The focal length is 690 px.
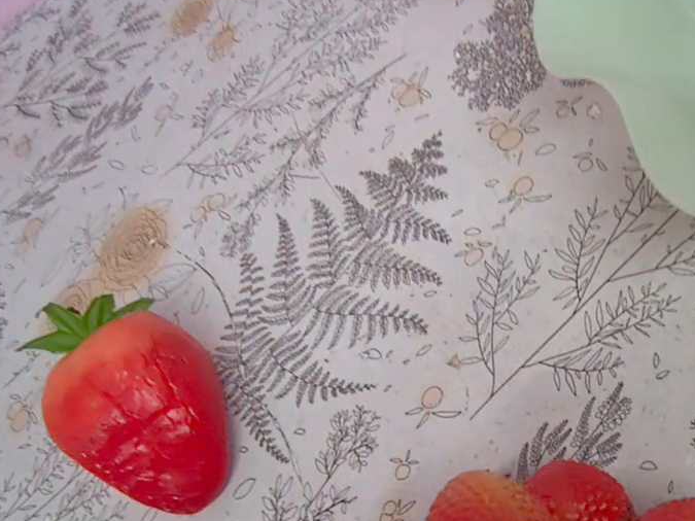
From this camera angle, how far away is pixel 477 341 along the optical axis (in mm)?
256

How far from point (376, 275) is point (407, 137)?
0.063 meters

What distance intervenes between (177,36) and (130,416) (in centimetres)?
23.7

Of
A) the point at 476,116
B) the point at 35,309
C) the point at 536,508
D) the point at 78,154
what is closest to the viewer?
the point at 536,508

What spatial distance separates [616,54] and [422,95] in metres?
0.113

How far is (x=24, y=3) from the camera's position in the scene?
56.1 cm

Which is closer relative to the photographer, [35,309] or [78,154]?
[35,309]

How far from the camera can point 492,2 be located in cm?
32.7

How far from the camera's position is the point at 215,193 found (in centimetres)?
37.2

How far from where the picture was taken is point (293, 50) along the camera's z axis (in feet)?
1.271

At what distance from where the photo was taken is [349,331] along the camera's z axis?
292 mm

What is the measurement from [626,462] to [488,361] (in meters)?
0.064

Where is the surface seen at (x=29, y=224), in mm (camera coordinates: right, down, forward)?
(-157, -14, 442)

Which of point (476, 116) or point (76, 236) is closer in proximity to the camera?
point (476, 116)

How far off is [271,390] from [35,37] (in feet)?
1.070

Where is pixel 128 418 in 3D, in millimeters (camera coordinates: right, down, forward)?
(-74, 55, 282)

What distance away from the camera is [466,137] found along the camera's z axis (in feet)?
0.987

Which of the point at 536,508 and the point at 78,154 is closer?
the point at 536,508

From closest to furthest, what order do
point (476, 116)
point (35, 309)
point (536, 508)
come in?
point (536, 508)
point (476, 116)
point (35, 309)

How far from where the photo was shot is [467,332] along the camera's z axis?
26.0cm

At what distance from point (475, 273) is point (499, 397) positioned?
50mm

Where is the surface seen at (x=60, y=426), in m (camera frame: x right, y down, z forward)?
(-0.098, 0.059, 0.291)

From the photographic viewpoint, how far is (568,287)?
9.60 inches
